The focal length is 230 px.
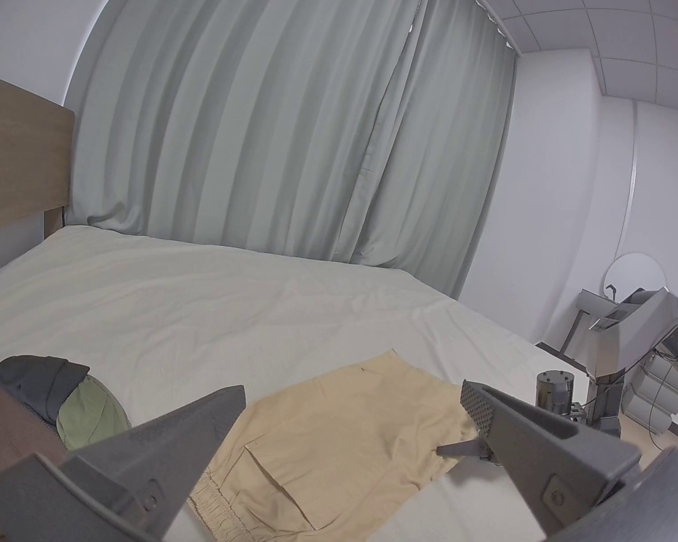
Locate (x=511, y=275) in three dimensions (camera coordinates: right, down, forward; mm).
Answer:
(1466, 34, 1679)

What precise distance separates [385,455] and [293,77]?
1.342 m

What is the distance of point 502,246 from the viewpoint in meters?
1.747

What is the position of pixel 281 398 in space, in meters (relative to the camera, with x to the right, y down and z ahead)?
(-0.078, 0.169, 0.282)

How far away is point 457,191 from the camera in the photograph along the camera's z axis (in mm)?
1621

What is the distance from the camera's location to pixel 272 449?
21.5 cm

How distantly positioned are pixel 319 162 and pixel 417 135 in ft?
2.213

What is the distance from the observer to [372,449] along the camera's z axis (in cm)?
25.0

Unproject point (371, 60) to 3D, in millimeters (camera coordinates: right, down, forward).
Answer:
(167, -1160, 1001)

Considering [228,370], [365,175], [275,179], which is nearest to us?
[228,370]

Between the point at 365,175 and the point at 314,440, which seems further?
the point at 365,175

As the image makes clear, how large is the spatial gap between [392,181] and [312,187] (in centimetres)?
50.3

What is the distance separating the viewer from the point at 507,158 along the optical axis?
1.677 m

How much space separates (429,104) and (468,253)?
1.318m

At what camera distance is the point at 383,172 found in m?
1.311

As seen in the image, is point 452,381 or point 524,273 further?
point 524,273

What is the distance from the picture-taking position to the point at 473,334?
2.612 feet

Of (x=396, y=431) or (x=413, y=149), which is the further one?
(x=413, y=149)

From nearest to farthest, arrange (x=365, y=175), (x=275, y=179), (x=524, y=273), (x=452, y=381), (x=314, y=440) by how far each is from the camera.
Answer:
(x=314, y=440)
(x=452, y=381)
(x=275, y=179)
(x=365, y=175)
(x=524, y=273)

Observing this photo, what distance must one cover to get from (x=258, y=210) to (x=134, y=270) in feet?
2.104

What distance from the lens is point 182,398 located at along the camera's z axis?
26.6 cm

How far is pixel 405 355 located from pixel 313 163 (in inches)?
38.95

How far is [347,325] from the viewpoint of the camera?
63.0cm
